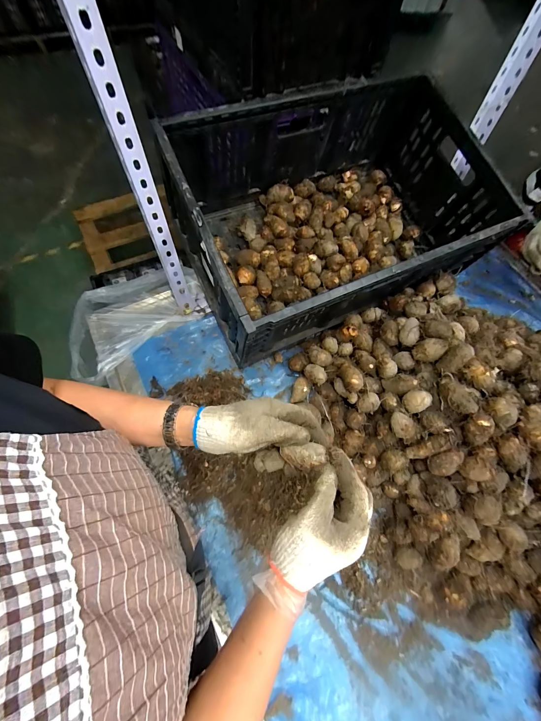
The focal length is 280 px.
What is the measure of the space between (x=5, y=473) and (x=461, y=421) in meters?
0.566

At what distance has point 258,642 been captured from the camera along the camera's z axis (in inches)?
9.56

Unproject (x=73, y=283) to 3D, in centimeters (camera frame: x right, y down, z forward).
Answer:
(-130.5, -50.5, 183.0)

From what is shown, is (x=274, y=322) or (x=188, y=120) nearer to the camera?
(x=274, y=322)

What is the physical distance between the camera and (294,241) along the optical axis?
0.689m

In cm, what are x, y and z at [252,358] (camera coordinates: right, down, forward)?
(-4.0, -0.3, 59.7)

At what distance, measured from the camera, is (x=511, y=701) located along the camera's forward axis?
1.336 feet

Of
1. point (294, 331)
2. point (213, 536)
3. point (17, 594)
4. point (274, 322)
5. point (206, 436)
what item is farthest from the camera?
point (294, 331)

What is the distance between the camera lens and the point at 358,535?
0.254 meters

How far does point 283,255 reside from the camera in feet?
2.213

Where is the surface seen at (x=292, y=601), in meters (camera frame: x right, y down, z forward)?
(0.020, 0.228, 0.251)

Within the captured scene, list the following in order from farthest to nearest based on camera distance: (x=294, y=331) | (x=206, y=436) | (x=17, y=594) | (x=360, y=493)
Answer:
(x=294, y=331) → (x=206, y=436) → (x=360, y=493) → (x=17, y=594)

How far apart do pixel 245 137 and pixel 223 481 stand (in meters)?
0.651

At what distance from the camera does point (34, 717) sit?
0.390 ft

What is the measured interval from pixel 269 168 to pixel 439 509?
76.8 cm

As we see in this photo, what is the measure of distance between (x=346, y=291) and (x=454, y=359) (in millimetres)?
218

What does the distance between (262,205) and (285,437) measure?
659 millimetres

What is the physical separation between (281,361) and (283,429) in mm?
320

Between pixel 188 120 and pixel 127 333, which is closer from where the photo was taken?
pixel 188 120

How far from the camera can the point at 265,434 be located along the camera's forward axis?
303 mm

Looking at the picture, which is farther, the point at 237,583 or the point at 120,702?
the point at 237,583

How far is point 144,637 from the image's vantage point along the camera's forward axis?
7.24 inches

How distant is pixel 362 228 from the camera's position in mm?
724
